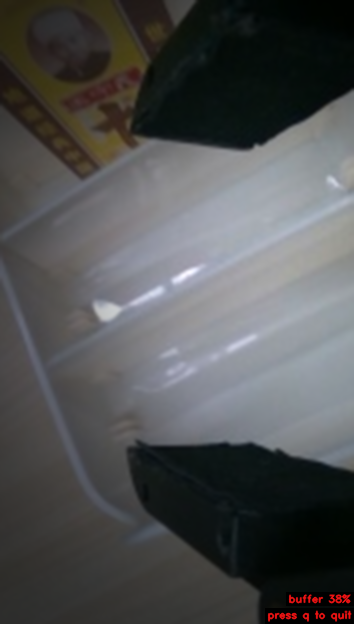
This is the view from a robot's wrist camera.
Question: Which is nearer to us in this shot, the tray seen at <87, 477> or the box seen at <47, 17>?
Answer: box

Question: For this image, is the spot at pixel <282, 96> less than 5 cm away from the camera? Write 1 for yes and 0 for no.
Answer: 0

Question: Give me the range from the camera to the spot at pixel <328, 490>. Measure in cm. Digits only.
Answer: 7.5

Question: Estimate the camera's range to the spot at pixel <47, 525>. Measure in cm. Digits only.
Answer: 24.4

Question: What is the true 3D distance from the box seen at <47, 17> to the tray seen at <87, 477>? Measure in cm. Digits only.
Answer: 13.7

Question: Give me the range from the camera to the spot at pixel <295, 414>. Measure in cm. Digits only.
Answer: 22.6

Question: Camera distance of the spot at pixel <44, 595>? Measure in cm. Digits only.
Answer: 23.8

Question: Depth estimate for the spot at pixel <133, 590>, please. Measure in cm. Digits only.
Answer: 23.0

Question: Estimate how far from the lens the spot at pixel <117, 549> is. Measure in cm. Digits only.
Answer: 23.5

